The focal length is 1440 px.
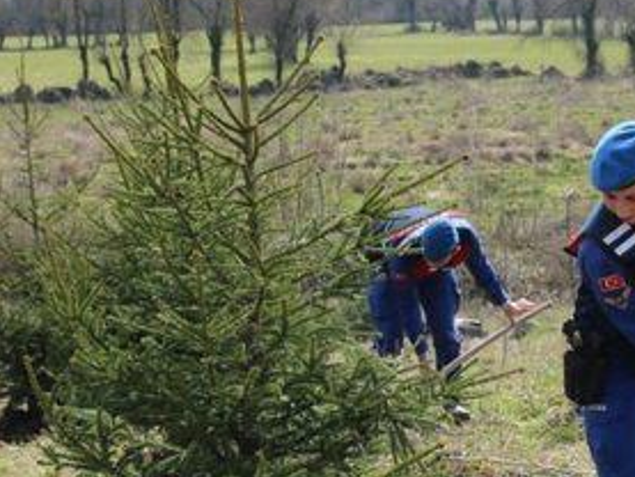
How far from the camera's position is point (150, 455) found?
4554 millimetres

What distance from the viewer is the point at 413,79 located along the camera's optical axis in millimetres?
56758

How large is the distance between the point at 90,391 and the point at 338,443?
0.75 meters

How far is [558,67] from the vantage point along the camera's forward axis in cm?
6202

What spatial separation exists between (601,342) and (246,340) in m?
1.48

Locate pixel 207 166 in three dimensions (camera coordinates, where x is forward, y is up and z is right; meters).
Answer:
(4.60, 0.22, -0.34)

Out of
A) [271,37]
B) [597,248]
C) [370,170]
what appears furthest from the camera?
[271,37]

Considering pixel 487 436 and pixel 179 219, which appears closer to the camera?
pixel 179 219

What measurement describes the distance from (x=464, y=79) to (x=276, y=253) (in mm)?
53485

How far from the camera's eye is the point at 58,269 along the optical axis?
14.4 ft

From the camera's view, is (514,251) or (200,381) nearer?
(200,381)

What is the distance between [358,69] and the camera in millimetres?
60759

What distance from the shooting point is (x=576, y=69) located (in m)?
61.2

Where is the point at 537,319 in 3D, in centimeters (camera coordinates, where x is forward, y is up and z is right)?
(1630, -93, 251)

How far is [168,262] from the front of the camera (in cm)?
417

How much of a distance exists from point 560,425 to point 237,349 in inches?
239

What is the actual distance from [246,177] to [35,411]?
849cm

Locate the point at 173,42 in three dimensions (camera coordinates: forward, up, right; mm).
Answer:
(4381, 580, -424)

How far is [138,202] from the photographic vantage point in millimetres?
4405

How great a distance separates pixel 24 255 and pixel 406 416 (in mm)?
5921

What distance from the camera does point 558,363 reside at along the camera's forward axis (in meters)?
12.5

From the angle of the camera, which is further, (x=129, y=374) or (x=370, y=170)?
(x=370, y=170)

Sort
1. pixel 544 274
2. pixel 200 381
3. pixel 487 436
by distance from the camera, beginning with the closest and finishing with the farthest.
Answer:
pixel 200 381
pixel 487 436
pixel 544 274
